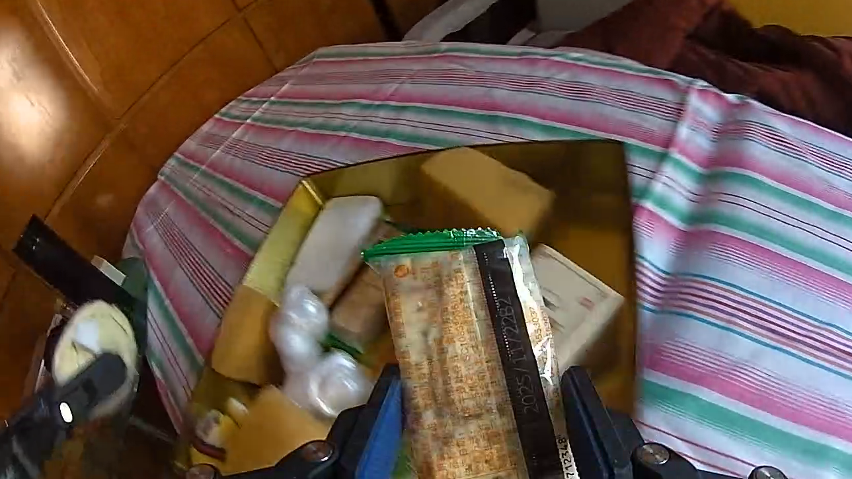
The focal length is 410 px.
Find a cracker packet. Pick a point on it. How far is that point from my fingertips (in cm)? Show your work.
Where the fingertips would meet: at (486, 380), depth ≈ 12.9 cm
Cracker packet: at (464, 304), depth ≈ 11.7 cm
Forward = object depth − fingertip depth = 11.7 − 12.9 = -1.2 cm
Right of the fingertips ≈ -0.6 cm
Down from the fingertips ≈ -2.6 cm
Straight-line distance = √(forward² + right² + down²) = √((-1.2)² + (-0.6)² + (-2.6)²) = 2.9 cm
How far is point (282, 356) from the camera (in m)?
0.240
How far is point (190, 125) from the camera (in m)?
0.713
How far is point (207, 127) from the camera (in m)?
0.691
